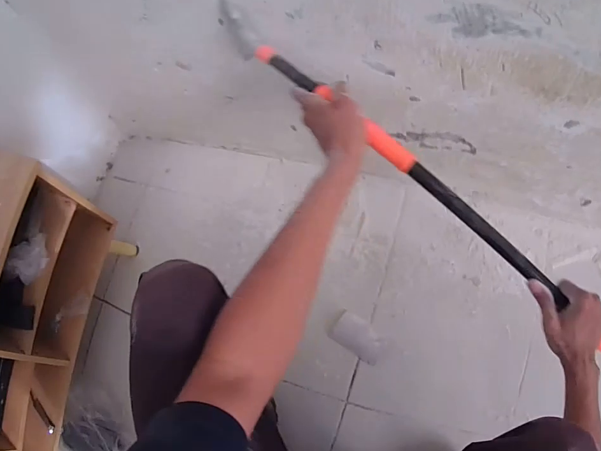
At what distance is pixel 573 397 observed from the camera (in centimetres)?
36.3

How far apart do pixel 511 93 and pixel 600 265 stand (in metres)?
0.436

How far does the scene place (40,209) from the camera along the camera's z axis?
605 mm

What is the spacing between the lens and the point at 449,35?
38.3cm

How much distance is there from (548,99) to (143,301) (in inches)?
20.92

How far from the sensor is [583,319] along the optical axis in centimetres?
38.1

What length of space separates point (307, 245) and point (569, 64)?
36.1cm

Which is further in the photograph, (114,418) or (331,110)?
(114,418)

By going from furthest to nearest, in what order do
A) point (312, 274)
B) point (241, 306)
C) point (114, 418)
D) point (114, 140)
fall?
point (114, 140)
point (114, 418)
point (312, 274)
point (241, 306)

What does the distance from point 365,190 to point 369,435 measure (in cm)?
47.4

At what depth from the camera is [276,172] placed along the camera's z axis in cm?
84.7

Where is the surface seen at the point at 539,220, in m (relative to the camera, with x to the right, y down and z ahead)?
(0.472, -0.007, 0.674)

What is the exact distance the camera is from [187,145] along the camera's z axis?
92.6 centimetres

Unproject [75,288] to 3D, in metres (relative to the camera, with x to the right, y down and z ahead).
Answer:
(-0.455, 0.126, 0.687)

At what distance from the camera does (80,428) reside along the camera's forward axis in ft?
2.152

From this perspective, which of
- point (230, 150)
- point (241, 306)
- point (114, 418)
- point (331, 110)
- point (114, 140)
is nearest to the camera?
point (241, 306)

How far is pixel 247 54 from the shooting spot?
0.523 m

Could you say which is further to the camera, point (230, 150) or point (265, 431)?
point (230, 150)

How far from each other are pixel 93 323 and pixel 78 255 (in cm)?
23.1

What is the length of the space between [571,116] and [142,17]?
65.2 cm

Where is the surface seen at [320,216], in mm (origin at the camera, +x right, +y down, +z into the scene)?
(21, -10, 413)

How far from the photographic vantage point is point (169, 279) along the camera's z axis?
38.6 centimetres

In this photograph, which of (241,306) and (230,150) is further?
(230,150)
